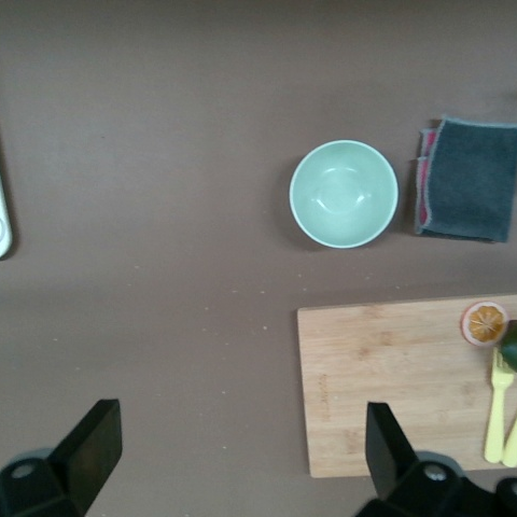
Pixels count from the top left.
The lateral correction needed for the citrus slice at [484, 320] is to the right.
The gripper's remaining advance to be level with the green bowl at [343, 191] is 14 inches.
From the hand camera's perspective, the green bowl at [343, 191] is offset from the gripper centerline by 4 inches up.
The off-center distance of the cutting board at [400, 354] from the gripper centerline is 7 inches right.
The lateral shift required before the jaws line up with the green bowl at [343, 191] is 4 inches right.
